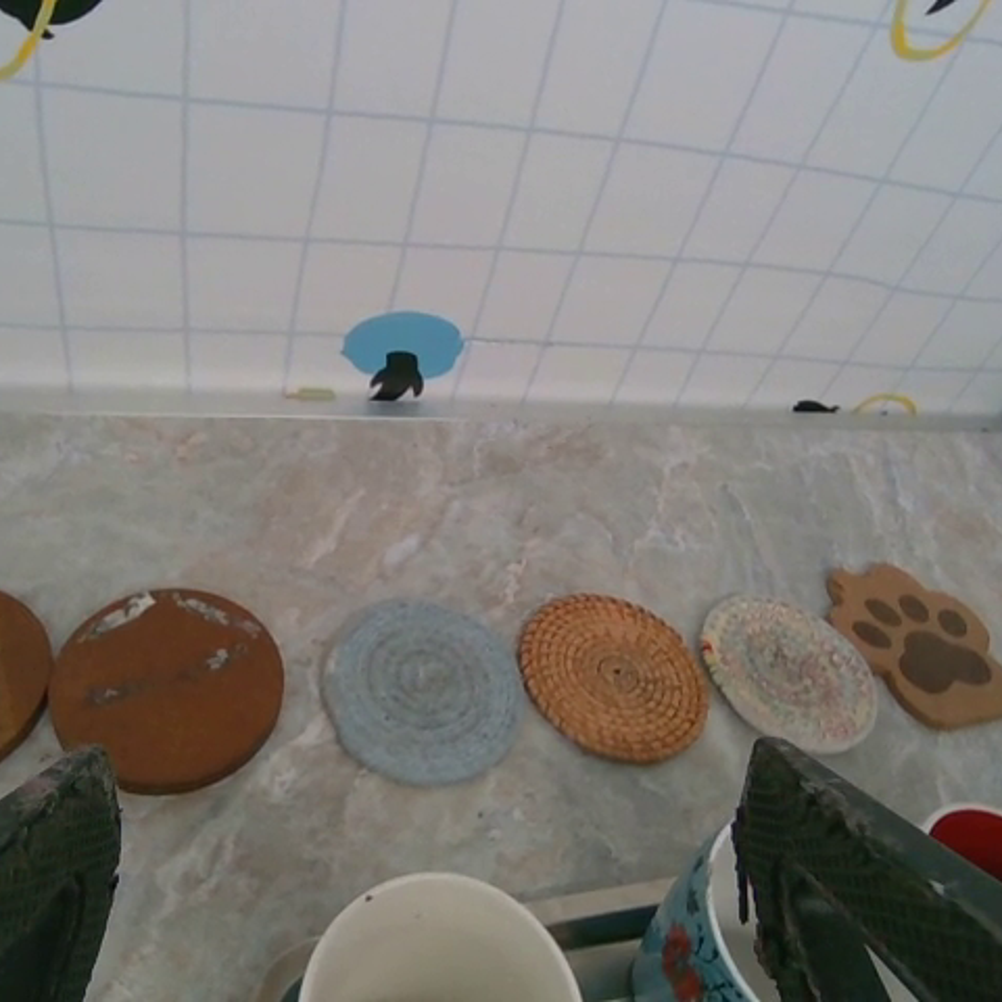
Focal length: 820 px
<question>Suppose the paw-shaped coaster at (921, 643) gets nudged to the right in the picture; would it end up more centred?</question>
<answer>No</answer>
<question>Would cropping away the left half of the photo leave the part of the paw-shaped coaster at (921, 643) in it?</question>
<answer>Yes</answer>
